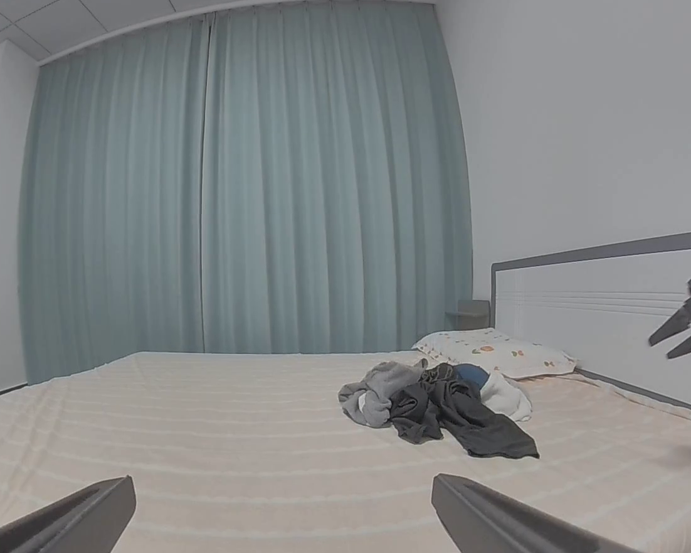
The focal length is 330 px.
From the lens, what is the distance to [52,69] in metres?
1.892

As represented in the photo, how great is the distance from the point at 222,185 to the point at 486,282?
1693 millimetres

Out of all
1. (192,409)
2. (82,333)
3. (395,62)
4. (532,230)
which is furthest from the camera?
(395,62)

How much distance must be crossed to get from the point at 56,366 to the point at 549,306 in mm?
3054

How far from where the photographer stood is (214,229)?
1.899 meters

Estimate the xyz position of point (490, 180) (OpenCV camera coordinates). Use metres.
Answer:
(0.829, -0.550, 1.808)

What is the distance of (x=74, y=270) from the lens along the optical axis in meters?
1.799

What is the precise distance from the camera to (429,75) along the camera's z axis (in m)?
2.119

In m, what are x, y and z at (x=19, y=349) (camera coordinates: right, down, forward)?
(-2.516, 0.494, 1.685)

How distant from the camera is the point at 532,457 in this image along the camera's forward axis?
0.513 metres

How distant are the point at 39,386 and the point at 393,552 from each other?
120.7 centimetres

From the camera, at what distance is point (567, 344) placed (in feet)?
3.716

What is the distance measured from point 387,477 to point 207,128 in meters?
2.188

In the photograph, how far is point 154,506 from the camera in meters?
0.331

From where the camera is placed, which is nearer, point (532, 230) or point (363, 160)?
point (532, 230)

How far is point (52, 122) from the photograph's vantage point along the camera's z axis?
6.104ft

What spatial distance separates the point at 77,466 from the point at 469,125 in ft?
7.992

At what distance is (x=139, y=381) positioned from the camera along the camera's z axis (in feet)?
3.170

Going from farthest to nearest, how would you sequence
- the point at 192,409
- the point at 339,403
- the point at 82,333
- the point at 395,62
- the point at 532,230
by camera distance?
the point at 395,62 → the point at 82,333 → the point at 532,230 → the point at 339,403 → the point at 192,409

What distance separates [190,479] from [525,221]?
165.7 cm

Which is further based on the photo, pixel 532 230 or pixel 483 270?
pixel 483 270

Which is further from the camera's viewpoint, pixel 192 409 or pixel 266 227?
pixel 266 227

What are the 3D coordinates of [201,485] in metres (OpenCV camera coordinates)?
(-0.215, 0.323, 0.404)
